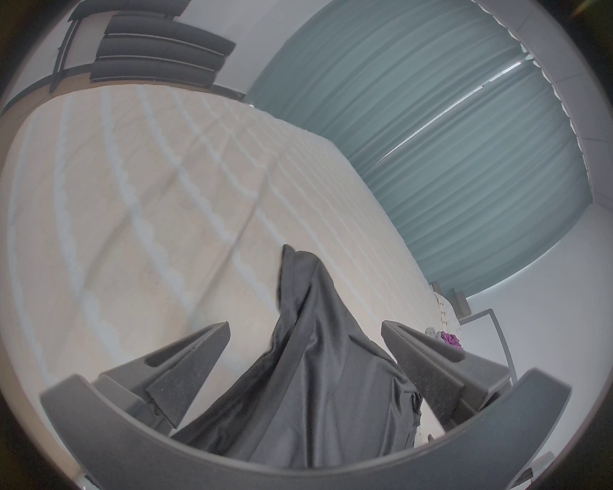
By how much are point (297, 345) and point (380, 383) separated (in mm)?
206

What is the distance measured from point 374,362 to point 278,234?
0.279 m

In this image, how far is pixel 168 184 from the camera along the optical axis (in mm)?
154

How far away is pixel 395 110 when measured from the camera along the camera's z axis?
3.265 feet

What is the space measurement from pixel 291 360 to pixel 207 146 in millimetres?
330

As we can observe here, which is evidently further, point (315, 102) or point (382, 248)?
point (315, 102)

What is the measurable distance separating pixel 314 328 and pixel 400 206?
1.434 m

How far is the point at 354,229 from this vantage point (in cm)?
47.5

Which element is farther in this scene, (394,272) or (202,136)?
(394,272)

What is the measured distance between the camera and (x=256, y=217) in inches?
9.09

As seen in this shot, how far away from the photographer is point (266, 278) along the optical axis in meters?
0.195

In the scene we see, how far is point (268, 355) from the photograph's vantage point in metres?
0.146

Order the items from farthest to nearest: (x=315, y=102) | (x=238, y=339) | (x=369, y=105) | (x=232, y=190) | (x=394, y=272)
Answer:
(x=315, y=102) > (x=369, y=105) > (x=394, y=272) > (x=232, y=190) > (x=238, y=339)

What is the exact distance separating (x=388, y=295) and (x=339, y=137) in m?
1.402

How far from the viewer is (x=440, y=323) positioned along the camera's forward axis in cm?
83.9

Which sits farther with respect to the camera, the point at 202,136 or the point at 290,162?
the point at 290,162

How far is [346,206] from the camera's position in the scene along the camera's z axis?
0.532 meters

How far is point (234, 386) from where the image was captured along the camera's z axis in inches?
4.36

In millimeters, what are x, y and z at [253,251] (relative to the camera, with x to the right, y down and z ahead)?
(-66, 8, 202)

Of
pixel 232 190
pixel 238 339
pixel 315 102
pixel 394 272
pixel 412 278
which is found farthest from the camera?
pixel 315 102

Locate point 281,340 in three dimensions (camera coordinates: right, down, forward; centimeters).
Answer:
(-2.7, 10.6, 16.6)

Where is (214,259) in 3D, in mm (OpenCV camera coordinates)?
(-97, 15, 160)

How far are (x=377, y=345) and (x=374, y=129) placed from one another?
1.508 m
